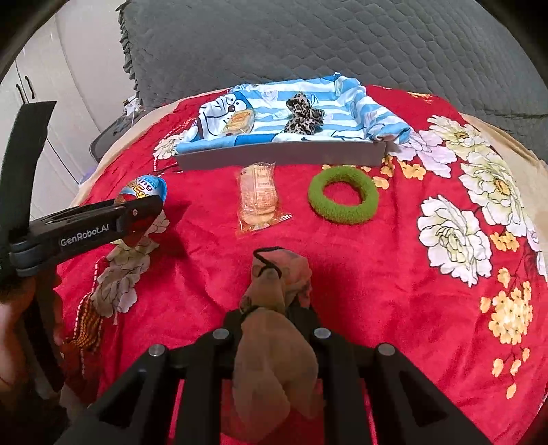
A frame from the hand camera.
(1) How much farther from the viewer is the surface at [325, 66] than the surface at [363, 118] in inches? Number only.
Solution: 8
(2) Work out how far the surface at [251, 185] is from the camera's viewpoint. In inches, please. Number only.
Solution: 9
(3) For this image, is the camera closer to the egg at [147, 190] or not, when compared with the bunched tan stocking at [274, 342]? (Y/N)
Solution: N.
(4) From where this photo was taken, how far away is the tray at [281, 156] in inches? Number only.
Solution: 10
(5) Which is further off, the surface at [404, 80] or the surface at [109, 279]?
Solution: surface at [404, 80]
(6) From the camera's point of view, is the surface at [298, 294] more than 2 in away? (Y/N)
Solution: Y.
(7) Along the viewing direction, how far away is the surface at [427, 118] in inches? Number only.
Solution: 11
